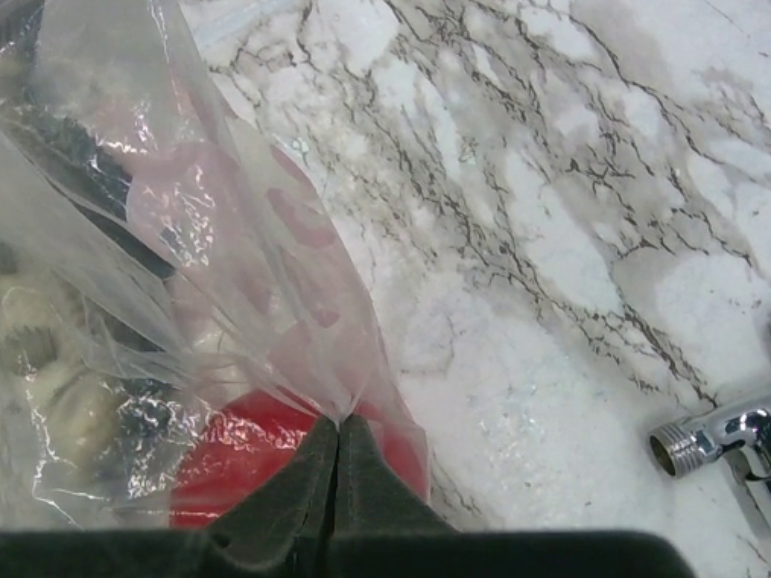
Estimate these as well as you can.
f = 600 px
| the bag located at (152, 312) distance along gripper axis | 3 in |
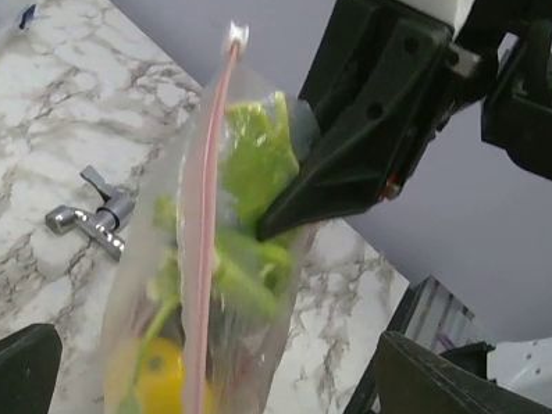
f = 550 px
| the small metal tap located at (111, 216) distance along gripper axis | 13 in |
